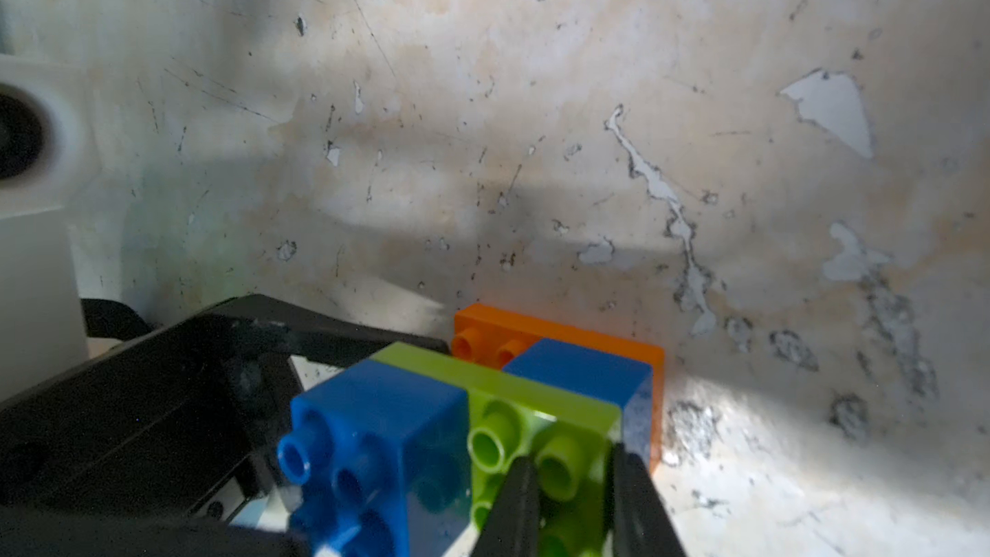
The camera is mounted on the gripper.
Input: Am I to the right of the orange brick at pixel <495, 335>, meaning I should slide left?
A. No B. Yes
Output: B
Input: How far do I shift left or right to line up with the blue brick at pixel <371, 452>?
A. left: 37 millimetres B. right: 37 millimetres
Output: A
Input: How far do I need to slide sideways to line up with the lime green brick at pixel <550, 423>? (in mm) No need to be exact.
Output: left: 3 millimetres
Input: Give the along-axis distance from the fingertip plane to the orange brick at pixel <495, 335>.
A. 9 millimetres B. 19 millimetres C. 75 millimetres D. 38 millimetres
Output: D
